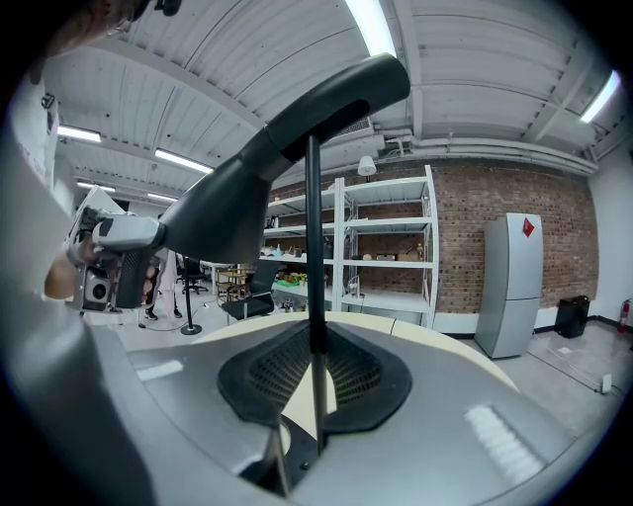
### Which object, the point at (x=431, y=181) or the point at (x=351, y=245), has more distance to the camera?
(A) the point at (x=351, y=245)
(B) the point at (x=431, y=181)
A

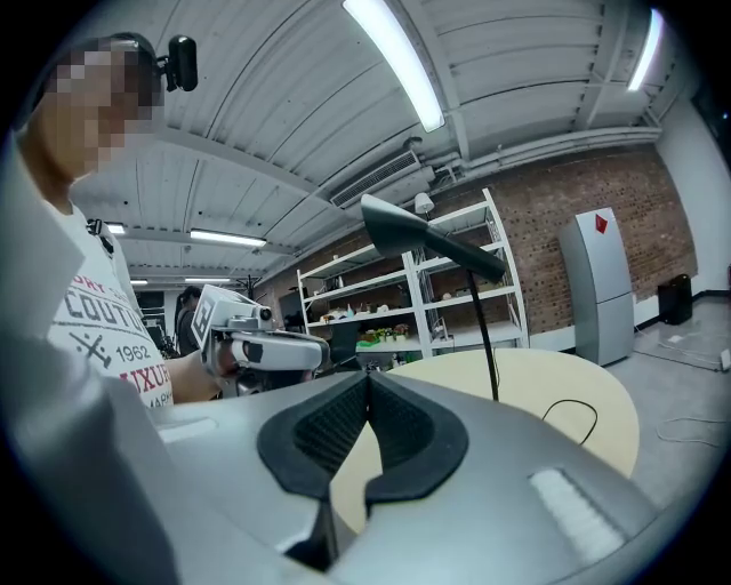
### Which object, the point at (x=377, y=150) or the point at (x=332, y=233), has more distance to the camera?
(A) the point at (x=332, y=233)
(B) the point at (x=377, y=150)
A

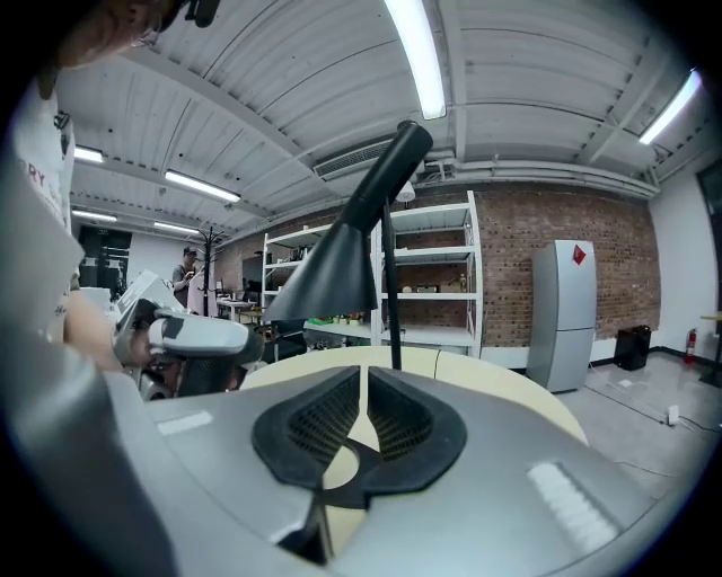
### Which object, the point at (x=276, y=222) or the point at (x=419, y=292), has more distance to the camera?
(A) the point at (x=276, y=222)
(B) the point at (x=419, y=292)
A

